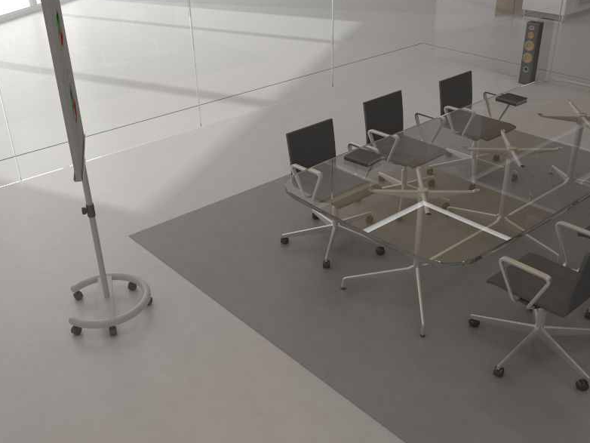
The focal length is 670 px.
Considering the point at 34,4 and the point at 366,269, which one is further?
the point at 34,4

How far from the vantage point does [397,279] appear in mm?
4339

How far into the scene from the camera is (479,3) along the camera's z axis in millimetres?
8177

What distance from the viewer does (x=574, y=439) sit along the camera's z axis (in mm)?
3139

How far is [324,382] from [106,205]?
2.66 m

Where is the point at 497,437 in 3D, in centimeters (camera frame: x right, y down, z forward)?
(96, 102, 316)

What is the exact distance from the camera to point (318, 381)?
3526 mm

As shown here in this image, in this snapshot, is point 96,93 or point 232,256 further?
point 96,93

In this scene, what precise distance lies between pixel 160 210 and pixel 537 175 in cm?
282

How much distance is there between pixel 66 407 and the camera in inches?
134

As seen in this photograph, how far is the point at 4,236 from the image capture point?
4.95 metres

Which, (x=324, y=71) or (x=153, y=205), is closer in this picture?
(x=153, y=205)

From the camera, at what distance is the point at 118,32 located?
5918 millimetres

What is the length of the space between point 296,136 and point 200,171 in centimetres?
163

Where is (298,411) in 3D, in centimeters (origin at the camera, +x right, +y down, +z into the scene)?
(2, 95, 334)

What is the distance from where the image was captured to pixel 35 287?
14.3 ft

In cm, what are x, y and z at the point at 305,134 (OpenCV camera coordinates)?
(7, -59, 456)

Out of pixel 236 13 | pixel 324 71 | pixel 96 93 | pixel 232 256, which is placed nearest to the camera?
pixel 232 256

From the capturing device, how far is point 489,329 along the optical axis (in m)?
3.87

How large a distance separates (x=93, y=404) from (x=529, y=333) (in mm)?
2421

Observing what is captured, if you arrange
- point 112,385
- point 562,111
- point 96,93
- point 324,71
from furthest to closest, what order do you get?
point 324,71, point 96,93, point 562,111, point 112,385

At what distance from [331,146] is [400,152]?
590 mm

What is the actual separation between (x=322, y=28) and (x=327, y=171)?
3.87 metres
